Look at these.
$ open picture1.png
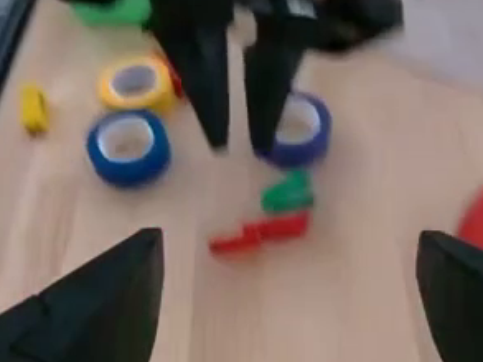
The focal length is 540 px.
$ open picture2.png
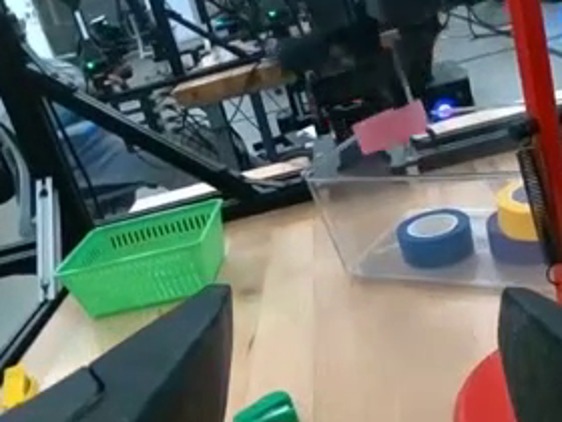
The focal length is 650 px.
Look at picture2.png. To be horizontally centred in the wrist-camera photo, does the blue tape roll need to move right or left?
left

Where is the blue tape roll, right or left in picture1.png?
left

